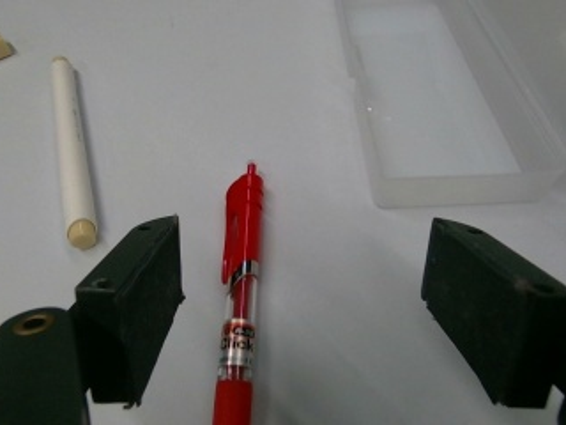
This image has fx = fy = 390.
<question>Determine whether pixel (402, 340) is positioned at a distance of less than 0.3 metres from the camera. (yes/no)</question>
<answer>yes</answer>
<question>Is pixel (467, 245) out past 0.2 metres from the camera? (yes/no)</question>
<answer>no</answer>
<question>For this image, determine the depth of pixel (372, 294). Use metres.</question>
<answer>It's about 0.146 metres away.</answer>
